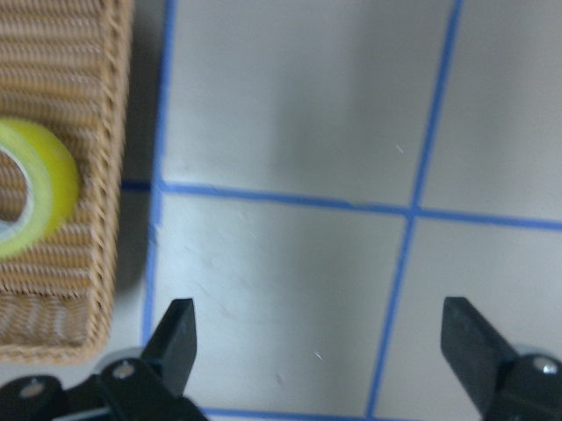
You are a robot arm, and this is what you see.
what is distance of pixel [250, 214] to the camera
1) 384 millimeters
2) 187 millimeters
=> 1
how far away is pixel [119, 378] from the camera in this shot
1) 322 millimeters
2) 96 millimeters
3) 176 millimeters
4) 52 millimeters
=> 2
What's the camera's distance to pixel [412, 115]?
1) 802 millimeters
2) 371 millimeters
3) 172 millimeters
4) 80 millimeters
=> 2
